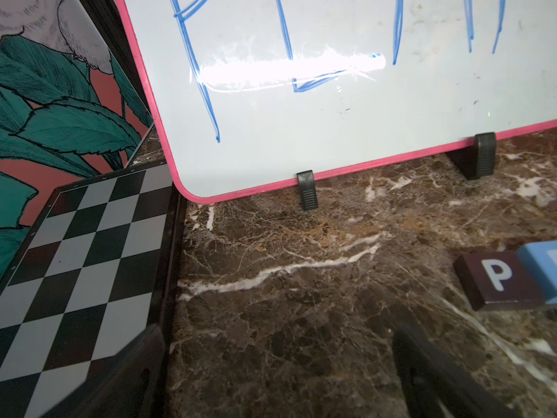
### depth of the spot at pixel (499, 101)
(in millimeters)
The distance from the camera to the spot at pixel (499, 101) is 184 mm.

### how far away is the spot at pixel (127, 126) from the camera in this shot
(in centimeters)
The estimated depth of the spot at pixel (127, 126) from the camera is 39.1 cm.

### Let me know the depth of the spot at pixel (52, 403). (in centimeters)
Measured from the camera, the spot at pixel (52, 403) is 12.8 cm away.

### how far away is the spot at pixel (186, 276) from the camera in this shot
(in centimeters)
Measured from the camera, the spot at pixel (186, 276) is 19.3 cm away.

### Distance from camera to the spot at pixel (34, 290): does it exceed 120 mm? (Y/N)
Y

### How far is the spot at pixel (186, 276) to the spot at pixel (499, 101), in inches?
In the real scene, the spot at pixel (186, 276) and the spot at pixel (499, 101) are separated by 11.1 in, point to point.

